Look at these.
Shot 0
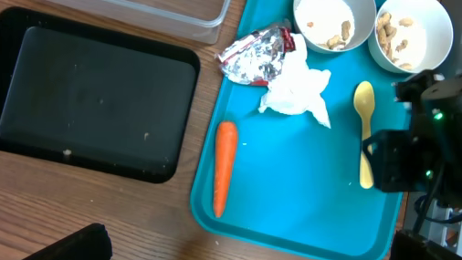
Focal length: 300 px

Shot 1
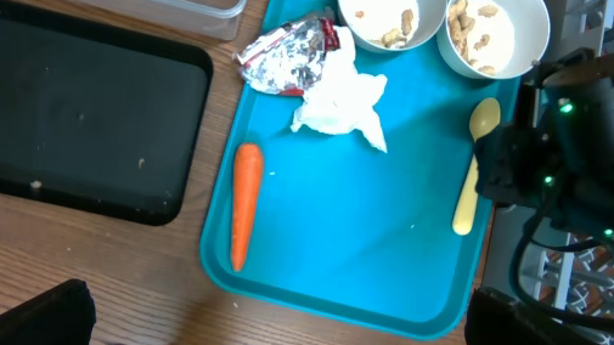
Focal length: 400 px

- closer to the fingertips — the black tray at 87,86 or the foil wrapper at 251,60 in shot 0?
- The foil wrapper
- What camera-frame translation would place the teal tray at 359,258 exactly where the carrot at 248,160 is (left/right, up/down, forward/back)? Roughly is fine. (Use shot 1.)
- 0.12 m left, 0.11 m up, 0.03 m back
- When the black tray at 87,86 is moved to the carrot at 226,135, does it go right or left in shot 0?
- Right
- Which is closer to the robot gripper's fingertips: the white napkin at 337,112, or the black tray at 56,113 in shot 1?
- The white napkin
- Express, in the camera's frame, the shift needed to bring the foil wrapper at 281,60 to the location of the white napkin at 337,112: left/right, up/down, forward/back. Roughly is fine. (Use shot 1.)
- 0.06 m right, 0.05 m down, 0.00 m forward
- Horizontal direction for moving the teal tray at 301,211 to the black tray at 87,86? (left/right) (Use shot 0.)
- Left
